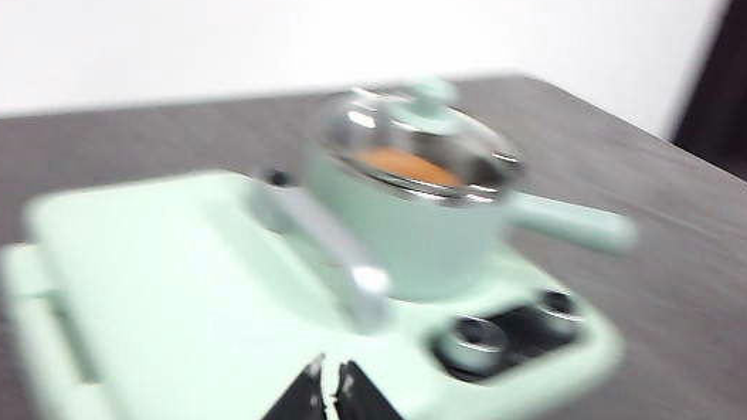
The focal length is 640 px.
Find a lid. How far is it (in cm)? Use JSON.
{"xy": [413, 144], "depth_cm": 45.5}
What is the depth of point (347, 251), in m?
0.367
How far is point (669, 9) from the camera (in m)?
1.356
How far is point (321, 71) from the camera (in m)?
0.913
